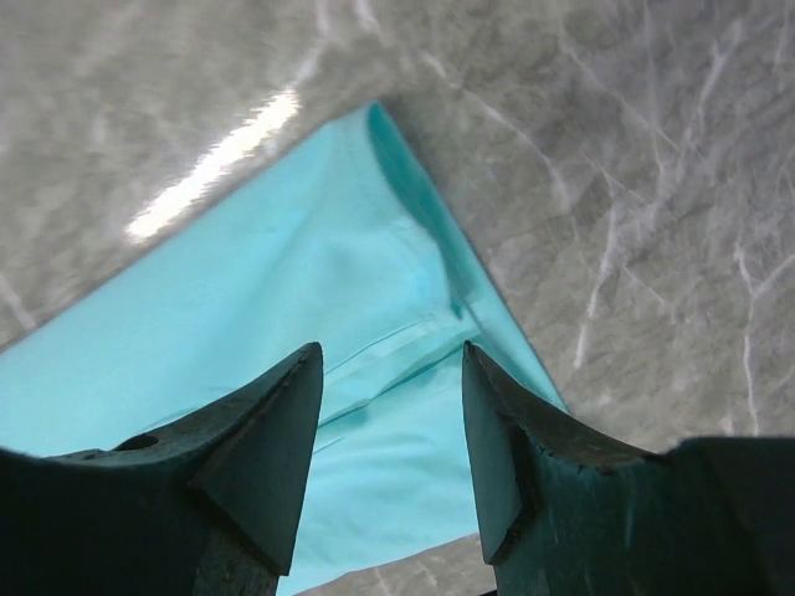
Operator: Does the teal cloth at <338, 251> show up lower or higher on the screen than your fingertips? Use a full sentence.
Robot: The teal cloth at <338, 251> is higher in the photo.
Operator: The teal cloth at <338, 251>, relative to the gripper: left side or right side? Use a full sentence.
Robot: The lateral correction needed for the teal cloth at <338, 251> is to the left.
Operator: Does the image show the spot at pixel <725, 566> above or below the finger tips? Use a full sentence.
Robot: The spot at pixel <725, 566> appears below the finger tips in the image.
